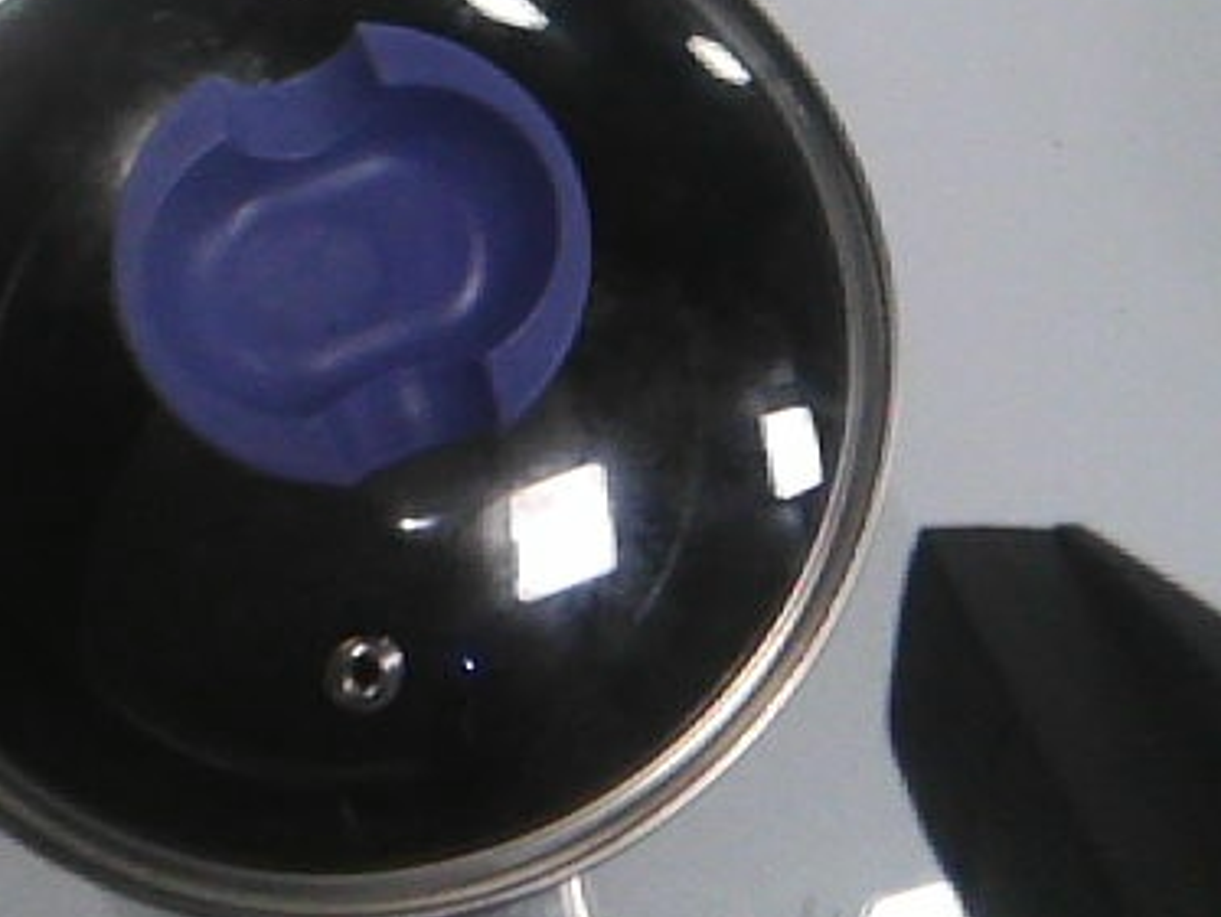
The distance of the lid near (341, 363) from the knob near (347, 256) is about 0.014 m.
